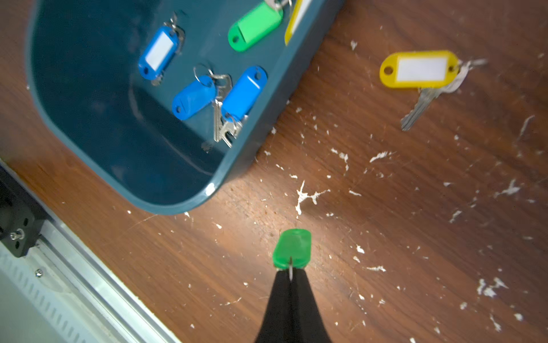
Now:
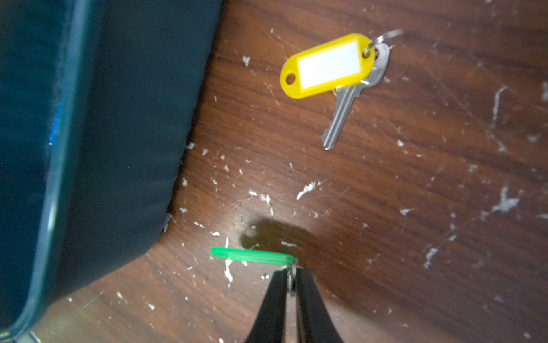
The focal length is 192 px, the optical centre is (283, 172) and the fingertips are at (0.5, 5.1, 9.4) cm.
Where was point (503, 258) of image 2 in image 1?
[500, 223]
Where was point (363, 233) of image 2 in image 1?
[413, 194]
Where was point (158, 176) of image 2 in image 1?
[271, 121]
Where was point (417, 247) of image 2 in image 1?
[448, 208]
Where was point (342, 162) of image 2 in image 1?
[411, 142]
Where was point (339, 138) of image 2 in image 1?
[414, 124]
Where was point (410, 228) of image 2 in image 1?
[447, 195]
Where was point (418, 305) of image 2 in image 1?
[439, 246]
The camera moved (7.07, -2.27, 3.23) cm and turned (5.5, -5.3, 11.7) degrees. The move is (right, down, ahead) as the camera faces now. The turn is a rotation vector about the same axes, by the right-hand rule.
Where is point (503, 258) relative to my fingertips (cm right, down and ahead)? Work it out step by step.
In image 1: (500, 223)
Lens distortion: small
Without the rotation = (500, 223) rotated by (-5.5, 5.3, -11.7) degrees = (560, 196)
Shift in y = 196 - 258 = -62 px
Pixels from centre = 196 - 172 = 24 px
Depth = (focal length × move down - pixels from centre × move ahead) / shift = (192 × (-2.27) - 24 × 3.23) / (-62) = (-435.84 - 77.52) / (-62) = -513.36 / (-62) = 8.3 cm
Right of the camera ≈ 9.6 cm
Down from the camera ≈ 3.5 cm
From the fingertips = (right, down, depth) - fingertips = (9.6, 3.5, 8.3) - (0.5, 5.1, 9.4) = (9.1, -1.6, -1.1) cm
Would closing now pinch that exact spot? no
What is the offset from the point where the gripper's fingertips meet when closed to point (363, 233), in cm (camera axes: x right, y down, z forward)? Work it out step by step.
In image 1: (413, 194)
Lens distortion: small
Without the rotation = (413, 194) rotated by (-5.5, 5.3, -11.7) degrees = (446, 184)
Shift in x = 446 - 363 = 83 px
Pixels from centre = 446 - 283 = 163 px
Depth = (focal length × move right - pixels from centre × move ahead) / shift = (192 × 7.07 - 163 × 3.23) / 83 = (1357.44 - 526.49) / 83 = 830.95 / 83 = 10.0 cm
Right of the camera ≈ 4.1 cm
Down from the camera ≈ 2.9 cm
From the fingertips = (right, down, depth) - fingertips = (4.1, 2.9, 10.0) - (0.5, 5.1, 9.4) = (3.6, -2.2, 0.6) cm
Would closing now pinch that exact spot? maybe
